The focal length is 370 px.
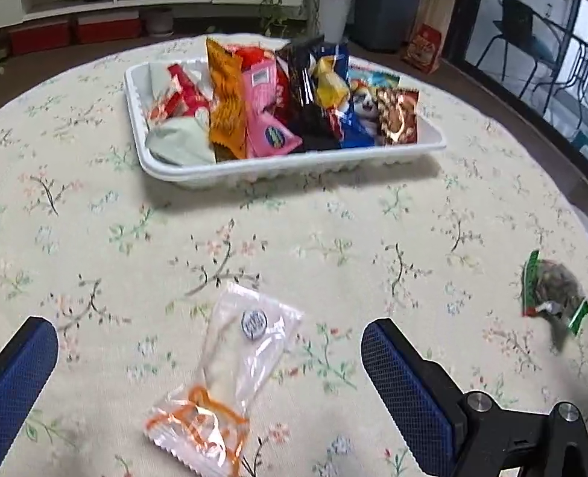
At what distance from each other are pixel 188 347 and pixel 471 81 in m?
2.60

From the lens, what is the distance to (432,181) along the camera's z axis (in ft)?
1.08

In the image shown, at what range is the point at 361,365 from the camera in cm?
19.1

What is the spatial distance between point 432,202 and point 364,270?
0.366 ft

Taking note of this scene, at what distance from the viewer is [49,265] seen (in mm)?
185

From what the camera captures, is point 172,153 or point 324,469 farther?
point 172,153

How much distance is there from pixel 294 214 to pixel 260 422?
143mm

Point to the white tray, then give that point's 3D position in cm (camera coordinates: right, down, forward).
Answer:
(280, 168), at (-0.9, -5.1, 26.9)

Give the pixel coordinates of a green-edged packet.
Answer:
[552,291]

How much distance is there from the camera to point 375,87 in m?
0.36

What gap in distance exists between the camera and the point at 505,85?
2.16 meters

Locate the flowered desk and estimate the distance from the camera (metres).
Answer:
(39, 204), 0.213 metres

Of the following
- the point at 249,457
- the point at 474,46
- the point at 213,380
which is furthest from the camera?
the point at 474,46

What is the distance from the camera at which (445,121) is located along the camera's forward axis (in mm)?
432

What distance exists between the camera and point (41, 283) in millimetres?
175

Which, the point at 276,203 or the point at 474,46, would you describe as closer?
the point at 276,203

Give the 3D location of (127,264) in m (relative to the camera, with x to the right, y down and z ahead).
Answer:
(-0.096, 0.016, 0.201)

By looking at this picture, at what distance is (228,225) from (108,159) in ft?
0.38

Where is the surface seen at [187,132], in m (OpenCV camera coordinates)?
(-0.070, -0.072, 0.236)

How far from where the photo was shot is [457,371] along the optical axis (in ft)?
0.65
